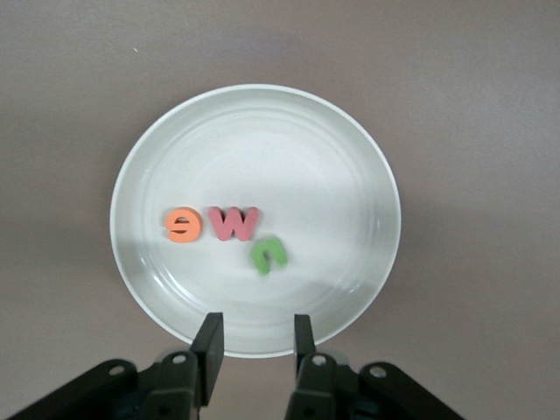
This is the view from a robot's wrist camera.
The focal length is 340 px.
Input: Does the beige plate located at (262,131) sit beyond the 6 inches mark from the camera?
A. No
B. Yes
Output: B
Input: Depth difference? the spot at (425,320) vs. the spot at (236,140).
A. 0.6 inches
B. 2.3 inches
C. 1.2 inches
Output: B
Input: Which is nearer to the camera, would you say: the spot at (27,255) or the spot at (332,110)?
A. the spot at (27,255)
B. the spot at (332,110)
Output: B
Input: how far away is the spot at (311,185) from the camera in this shot
A. 9.7 inches
B. 5.8 inches
Output: A
